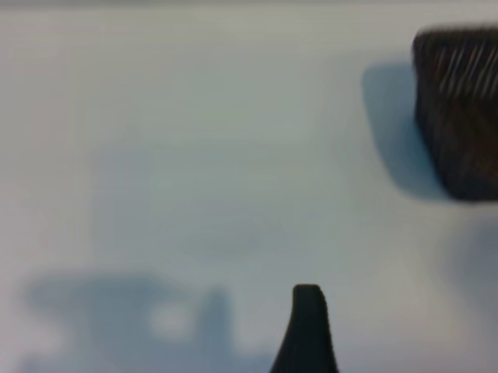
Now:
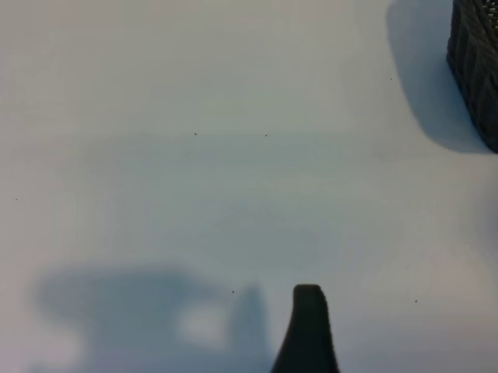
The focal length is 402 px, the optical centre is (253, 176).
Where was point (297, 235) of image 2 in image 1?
[279, 277]
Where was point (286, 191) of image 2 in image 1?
[271, 239]
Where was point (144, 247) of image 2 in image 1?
[154, 288]
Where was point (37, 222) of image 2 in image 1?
[67, 268]
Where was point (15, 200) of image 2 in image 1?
[49, 249]
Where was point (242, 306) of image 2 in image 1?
[234, 337]
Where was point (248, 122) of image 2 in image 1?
[240, 179]
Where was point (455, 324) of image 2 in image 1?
[405, 350]
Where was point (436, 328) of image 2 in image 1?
[389, 353]
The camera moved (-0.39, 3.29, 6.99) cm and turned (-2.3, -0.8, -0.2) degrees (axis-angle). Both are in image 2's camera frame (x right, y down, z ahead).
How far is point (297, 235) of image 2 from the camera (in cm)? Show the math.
Match in image 1: (279, 277)
Lens distortion: small
Corrected for the turn = (279, 277) rotated by (2.3, 0.8, 0.2) degrees = (284, 260)
Parallax in y = 260 − 235 = 25 px
Pixels from centre = 260 − 176 = 84 px
Depth = (focal length × move down − pixels from centre × move ahead) / parallax = (402 × 3.29 − 84 × 6.99) / 25 = (1322.58 − 587.16) / 25 = 735.42 / 25 = 29.4 cm
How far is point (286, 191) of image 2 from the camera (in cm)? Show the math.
Match in image 1: (271, 239)
Lens distortion: small
Corrected for the turn = (271, 239) rotated by (2.3, 0.8, 0.2) degrees = (276, 223)
Parallax in y = 223 − 191 = 32 px
Pixels from centre = 223 − 176 = 47 px
Depth = (focal length × move down − pixels from centre × move ahead) / parallax = (402 × 3.29 − 47 × 6.99) / 32 = (1322.58 − 328.53) / 32 = 994.05 / 32 = 31.1 cm
